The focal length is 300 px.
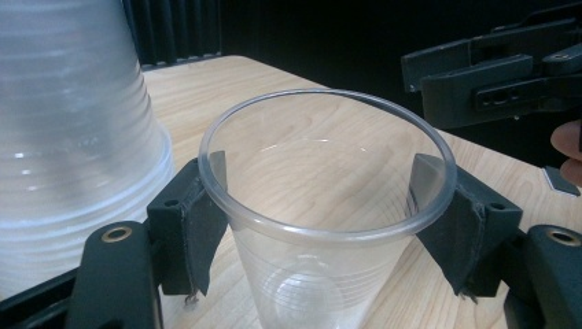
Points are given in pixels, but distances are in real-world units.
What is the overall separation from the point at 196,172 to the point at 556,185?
1.164ft

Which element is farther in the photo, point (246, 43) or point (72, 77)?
point (246, 43)

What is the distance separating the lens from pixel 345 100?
115 millimetres

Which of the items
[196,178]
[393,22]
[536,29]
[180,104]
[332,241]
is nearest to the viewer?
[332,241]

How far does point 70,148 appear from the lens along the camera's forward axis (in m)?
0.082

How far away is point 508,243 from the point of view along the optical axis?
0.069 metres

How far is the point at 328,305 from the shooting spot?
8.6 cm

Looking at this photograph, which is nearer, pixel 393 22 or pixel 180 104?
pixel 180 104

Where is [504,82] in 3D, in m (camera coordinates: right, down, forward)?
(0.087, -0.033, 0.120)

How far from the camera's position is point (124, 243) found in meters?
0.064

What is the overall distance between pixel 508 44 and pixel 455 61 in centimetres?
2.7

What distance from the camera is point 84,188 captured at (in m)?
0.088

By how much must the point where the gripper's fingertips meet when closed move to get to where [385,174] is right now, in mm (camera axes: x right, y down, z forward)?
(28, -3, 7)

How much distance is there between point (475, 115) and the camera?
12.8 centimetres

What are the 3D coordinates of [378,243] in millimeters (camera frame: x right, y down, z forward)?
(19, 17, 64)

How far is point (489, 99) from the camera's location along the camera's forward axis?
122 mm

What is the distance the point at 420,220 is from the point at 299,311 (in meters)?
0.048

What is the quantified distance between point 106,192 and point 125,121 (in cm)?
2.3

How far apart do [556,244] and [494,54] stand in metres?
0.151

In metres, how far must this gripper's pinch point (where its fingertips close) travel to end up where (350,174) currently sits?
0.031

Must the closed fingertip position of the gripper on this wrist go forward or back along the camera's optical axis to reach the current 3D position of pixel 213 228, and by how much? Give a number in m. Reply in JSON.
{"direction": "back", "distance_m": 0.027}

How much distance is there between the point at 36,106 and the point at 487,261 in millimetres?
118

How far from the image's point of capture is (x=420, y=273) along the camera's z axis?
192 millimetres

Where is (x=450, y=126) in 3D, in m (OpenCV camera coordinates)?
(0.071, -0.017, 0.131)

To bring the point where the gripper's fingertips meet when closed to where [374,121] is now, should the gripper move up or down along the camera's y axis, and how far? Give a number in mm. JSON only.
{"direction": "up", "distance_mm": 24}

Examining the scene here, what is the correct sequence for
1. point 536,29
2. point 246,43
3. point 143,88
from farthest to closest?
1. point 246,43
2. point 536,29
3. point 143,88
